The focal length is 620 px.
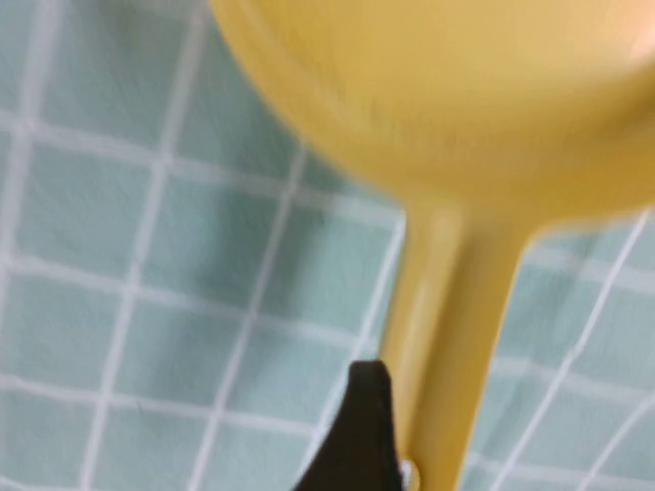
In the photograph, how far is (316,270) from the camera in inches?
8.78

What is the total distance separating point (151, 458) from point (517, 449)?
0.158 metres

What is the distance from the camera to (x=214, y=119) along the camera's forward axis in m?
0.194

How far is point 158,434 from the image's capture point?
250 millimetres

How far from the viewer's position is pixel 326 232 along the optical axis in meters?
0.217

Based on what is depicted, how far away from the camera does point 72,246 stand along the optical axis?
8.19 inches

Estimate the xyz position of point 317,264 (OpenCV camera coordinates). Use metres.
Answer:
(-0.002, 0.002, 0.222)

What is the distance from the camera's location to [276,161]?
0.202m

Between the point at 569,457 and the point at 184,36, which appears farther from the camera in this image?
the point at 569,457

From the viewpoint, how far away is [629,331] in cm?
25.4

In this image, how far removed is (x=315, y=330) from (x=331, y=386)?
2.8 cm

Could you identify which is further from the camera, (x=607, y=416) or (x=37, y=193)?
(x=607, y=416)

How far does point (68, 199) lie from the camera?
0.658ft

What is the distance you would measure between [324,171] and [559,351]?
0.126 metres

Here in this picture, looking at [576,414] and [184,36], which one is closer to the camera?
[184,36]

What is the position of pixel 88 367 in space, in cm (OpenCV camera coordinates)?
(-8.7, 4.0, 23.1)

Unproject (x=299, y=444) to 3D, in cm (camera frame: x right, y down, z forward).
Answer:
(-1.0, 7.8, 26.2)

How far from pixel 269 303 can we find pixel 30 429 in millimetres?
106

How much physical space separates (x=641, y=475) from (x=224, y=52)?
0.870ft

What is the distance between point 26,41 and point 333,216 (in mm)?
106

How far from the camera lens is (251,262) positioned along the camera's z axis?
218 mm
